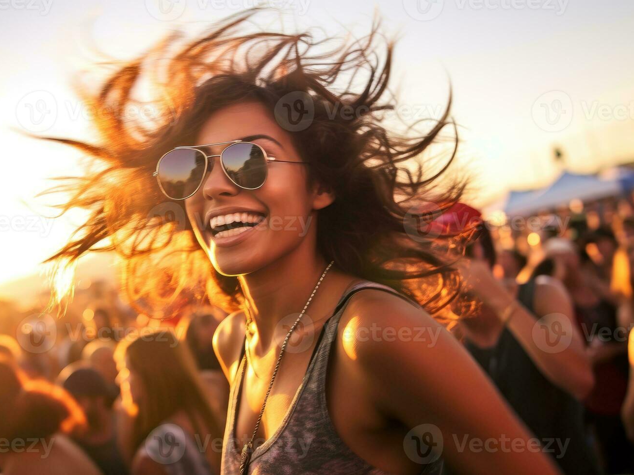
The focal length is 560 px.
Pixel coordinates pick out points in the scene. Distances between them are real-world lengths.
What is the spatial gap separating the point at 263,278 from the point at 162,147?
70 cm

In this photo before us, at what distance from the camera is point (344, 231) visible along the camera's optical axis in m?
2.16

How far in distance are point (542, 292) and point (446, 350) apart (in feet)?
6.56

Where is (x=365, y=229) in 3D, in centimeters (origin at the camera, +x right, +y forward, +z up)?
(18, 217, 3)

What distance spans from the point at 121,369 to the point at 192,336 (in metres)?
0.81

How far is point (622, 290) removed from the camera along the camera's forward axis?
174 inches

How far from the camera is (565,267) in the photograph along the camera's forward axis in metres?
4.99

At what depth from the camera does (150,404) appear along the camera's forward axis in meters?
3.26

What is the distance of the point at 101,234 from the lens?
2533mm

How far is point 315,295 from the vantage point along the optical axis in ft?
6.50

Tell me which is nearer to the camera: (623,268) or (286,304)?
(286,304)

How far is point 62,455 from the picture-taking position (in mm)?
3041

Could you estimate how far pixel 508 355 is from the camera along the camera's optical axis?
10.3 feet

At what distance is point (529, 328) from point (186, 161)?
2.06m

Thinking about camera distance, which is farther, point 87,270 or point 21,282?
point 21,282

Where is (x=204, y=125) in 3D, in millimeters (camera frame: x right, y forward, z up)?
(-421, 2130, 420)

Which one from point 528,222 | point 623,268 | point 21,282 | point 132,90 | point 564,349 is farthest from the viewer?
point 21,282

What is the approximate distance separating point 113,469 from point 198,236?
2173 millimetres

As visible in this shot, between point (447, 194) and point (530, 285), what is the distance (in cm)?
122

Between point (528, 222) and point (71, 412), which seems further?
point (528, 222)

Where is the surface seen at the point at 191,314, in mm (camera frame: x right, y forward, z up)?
(-1046, 4740, -647)

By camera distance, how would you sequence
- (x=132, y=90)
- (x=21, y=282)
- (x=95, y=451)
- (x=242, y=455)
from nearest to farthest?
(x=242, y=455) → (x=132, y=90) → (x=95, y=451) → (x=21, y=282)

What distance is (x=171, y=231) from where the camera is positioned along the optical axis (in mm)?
2552
